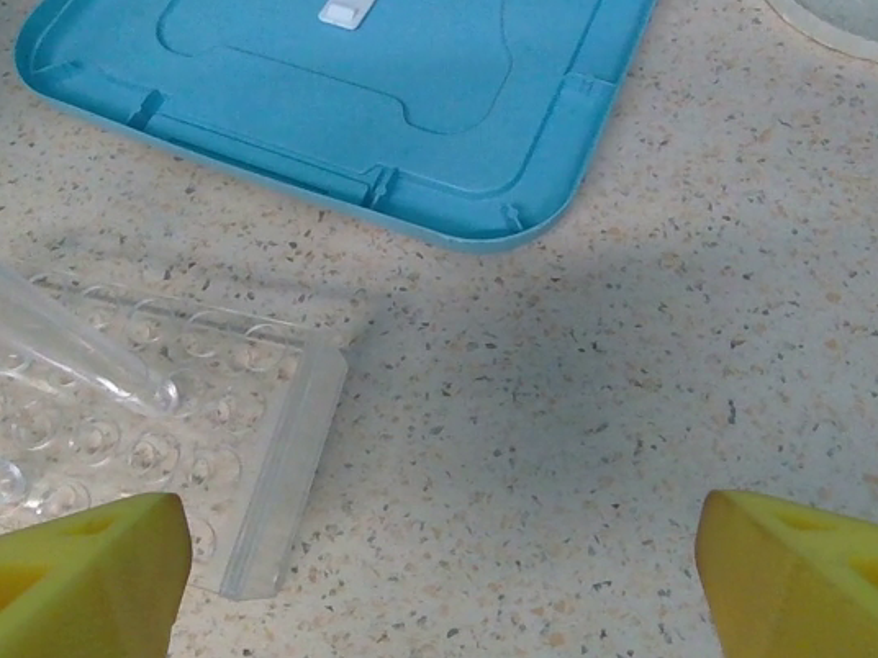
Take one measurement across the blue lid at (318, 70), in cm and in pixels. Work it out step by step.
Physical size ~ 25.3 cm
Edges: (20, 70), (624, 70)
Size in the image = 624 - 20 = 604 px
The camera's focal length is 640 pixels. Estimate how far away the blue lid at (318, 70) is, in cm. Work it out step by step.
Depth = focal length * physical size / size in the image = 640 * 25.3 / 604 = 26.8 cm
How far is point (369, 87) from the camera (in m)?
0.261
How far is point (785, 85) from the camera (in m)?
0.256
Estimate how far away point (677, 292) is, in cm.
22.3
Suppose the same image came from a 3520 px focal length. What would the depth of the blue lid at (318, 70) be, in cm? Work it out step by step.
Depth = focal length * physical size / size in the image = 3520 * 25.3 / 604 = 147.4 cm
